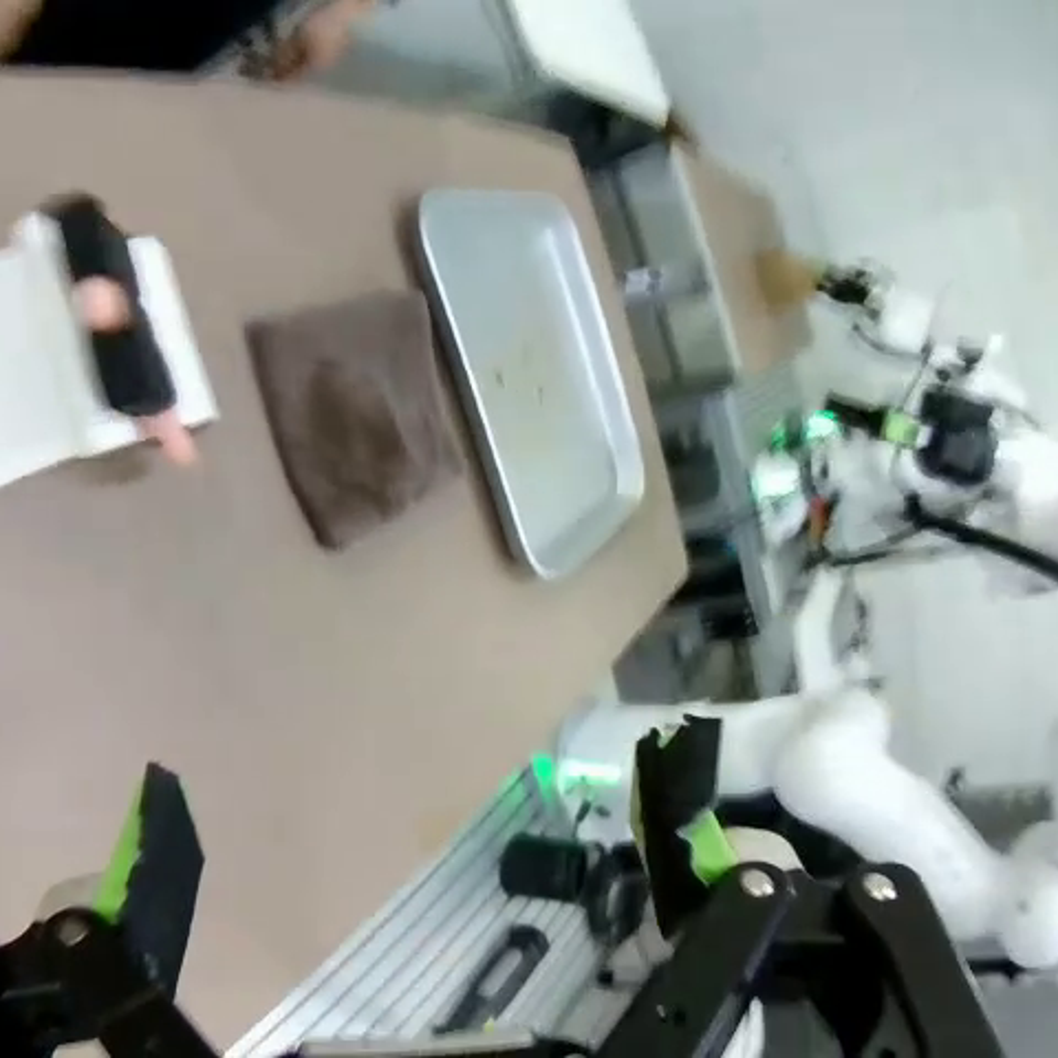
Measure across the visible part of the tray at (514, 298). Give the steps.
Real span ~ 37.2 cm
Opposite edges: (484, 192), (590, 554)
Apparent span = sqrt((590 - 484)**2 + (554 - 192)**2) = 377 px
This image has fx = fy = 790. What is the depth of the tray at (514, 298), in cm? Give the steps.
Distance = focal length * real span / apparent span = 790 * 37.2 / 377 = 78.0 cm
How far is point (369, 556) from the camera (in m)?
0.563
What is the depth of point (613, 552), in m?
0.872
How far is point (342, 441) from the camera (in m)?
0.539
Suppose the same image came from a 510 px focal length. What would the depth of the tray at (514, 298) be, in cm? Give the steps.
Distance = focal length * real span / apparent span = 510 * 37.2 / 377 = 50.3 cm
